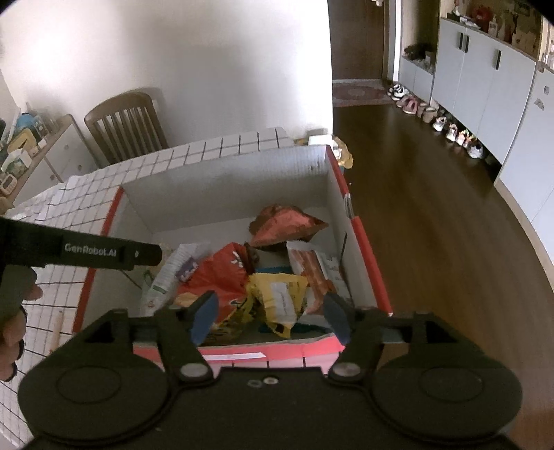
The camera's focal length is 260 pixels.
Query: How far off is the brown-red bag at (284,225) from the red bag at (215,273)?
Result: They're about 9.8 cm apart.
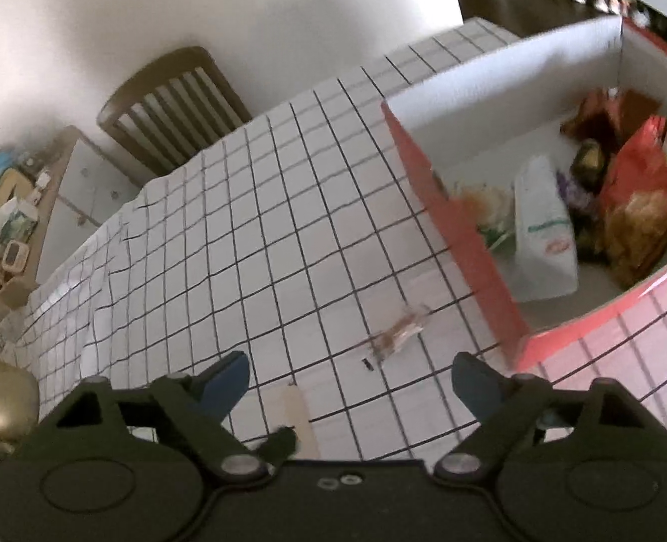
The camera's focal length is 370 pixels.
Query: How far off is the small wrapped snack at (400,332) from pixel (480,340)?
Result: They're about 6.3 cm apart.
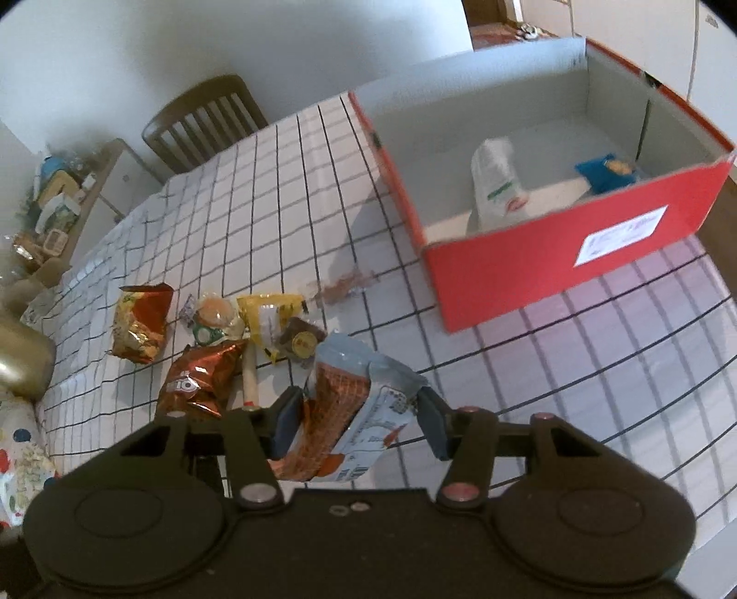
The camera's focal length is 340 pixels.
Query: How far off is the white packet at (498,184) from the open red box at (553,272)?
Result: They're about 7.9 cm apart.
